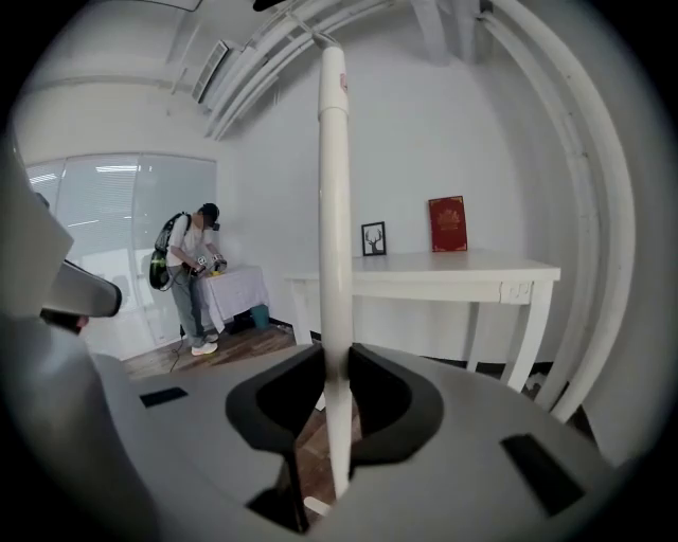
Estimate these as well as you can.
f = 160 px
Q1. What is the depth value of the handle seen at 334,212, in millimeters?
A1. 99 mm

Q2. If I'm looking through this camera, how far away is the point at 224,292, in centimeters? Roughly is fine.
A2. 136 cm

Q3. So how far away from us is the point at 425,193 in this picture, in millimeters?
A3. 731 mm

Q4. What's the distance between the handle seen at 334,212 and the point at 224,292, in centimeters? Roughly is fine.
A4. 171 cm

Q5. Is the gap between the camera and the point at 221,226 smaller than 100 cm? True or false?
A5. false

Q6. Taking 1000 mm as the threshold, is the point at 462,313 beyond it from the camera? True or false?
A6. false

